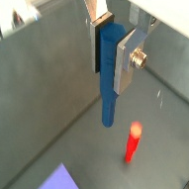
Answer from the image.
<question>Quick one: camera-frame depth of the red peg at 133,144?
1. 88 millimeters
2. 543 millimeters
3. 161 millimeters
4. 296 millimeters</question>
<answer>4.</answer>
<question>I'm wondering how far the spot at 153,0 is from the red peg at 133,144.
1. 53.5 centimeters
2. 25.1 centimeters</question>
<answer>2.</answer>
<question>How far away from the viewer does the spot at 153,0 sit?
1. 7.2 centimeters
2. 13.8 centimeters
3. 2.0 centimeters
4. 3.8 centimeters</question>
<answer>1.</answer>
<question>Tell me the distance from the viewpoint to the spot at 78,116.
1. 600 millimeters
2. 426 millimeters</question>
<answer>2.</answer>
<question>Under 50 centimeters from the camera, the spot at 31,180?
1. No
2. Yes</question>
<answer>2.</answer>
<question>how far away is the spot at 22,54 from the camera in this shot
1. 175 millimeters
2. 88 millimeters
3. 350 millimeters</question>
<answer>3.</answer>
